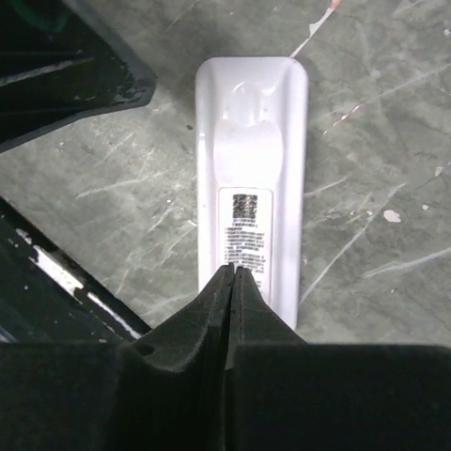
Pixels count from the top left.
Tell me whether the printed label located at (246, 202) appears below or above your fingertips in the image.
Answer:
above
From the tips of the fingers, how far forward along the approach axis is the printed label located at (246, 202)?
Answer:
0.040 m
